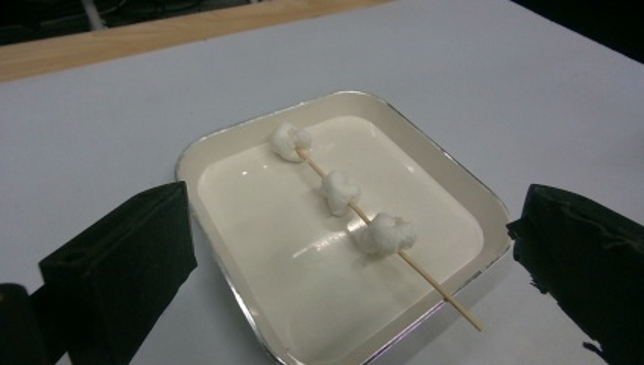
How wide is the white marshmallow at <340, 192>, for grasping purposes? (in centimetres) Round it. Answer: 2 cm
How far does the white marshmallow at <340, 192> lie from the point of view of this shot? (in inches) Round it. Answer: 7 in
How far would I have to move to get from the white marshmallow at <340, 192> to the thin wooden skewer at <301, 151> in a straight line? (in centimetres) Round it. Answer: 4 cm
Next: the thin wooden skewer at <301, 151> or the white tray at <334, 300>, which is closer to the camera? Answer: The white tray
